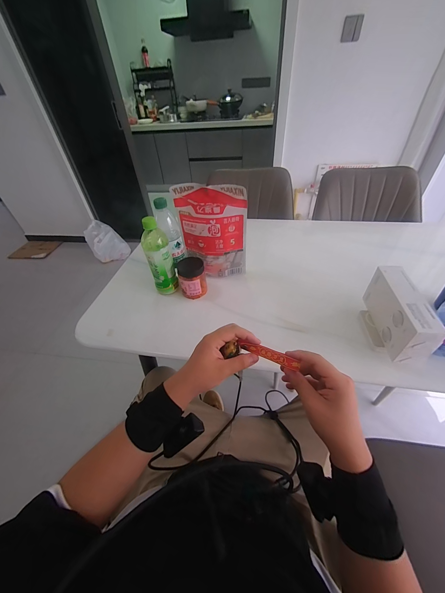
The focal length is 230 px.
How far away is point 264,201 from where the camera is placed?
105.3 centimetres

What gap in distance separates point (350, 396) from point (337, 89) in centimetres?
201.9

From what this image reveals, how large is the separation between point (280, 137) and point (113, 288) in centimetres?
164.7

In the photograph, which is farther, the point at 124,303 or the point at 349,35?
the point at 349,35

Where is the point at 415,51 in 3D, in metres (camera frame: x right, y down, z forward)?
(1.126, -1.426, 1.351)

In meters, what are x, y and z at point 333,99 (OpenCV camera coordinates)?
(0.745, -1.325, 1.562)

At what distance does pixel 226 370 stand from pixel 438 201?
2159 mm

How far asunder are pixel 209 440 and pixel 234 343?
11.85 inches

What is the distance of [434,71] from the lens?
138.2 centimetres

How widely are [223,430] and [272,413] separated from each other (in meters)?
0.14

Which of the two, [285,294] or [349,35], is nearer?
[285,294]

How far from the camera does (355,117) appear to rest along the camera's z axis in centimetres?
162.3

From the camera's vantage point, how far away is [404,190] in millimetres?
947

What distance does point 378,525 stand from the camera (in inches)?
10.33

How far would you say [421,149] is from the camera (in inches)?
62.87

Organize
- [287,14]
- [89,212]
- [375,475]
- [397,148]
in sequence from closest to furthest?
[375,475], [287,14], [397,148], [89,212]

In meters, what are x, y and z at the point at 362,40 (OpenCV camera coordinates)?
(0.817, -1.490, 1.350)

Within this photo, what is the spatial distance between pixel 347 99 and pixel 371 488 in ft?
6.97

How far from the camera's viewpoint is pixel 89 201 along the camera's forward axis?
2177mm

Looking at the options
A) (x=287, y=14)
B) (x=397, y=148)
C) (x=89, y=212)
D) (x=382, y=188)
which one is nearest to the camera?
(x=382, y=188)

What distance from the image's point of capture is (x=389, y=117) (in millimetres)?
1585

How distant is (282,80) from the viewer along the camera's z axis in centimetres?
144.3

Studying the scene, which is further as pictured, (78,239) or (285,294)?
(78,239)
